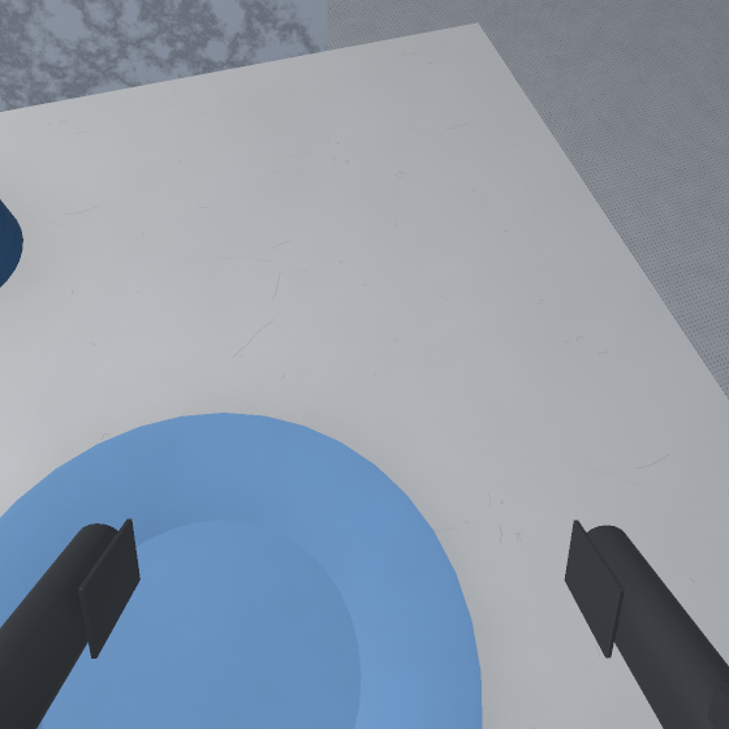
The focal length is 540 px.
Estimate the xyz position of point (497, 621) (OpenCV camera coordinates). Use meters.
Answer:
(0.053, 0.102, 0.214)

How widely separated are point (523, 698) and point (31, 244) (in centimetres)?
30.3

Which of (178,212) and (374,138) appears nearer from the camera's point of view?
(178,212)

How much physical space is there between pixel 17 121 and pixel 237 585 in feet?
0.931

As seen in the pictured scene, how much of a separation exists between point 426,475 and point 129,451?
0.125 m

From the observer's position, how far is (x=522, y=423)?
24.9 cm

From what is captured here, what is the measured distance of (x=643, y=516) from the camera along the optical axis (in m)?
0.235

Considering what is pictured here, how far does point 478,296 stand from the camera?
0.905ft

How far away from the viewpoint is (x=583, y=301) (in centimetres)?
27.9

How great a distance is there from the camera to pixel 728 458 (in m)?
0.248

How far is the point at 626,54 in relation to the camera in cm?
146.8

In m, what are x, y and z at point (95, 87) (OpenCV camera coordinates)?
(-0.338, -0.348, 0.677)

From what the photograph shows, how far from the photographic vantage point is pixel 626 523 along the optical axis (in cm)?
23.3

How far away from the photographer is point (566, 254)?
0.290 m

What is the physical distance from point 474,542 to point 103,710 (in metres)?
0.151

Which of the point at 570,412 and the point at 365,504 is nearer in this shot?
the point at 365,504

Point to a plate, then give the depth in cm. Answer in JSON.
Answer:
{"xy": [253, 585], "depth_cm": 21.0}

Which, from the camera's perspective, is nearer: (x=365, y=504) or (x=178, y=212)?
(x=365, y=504)
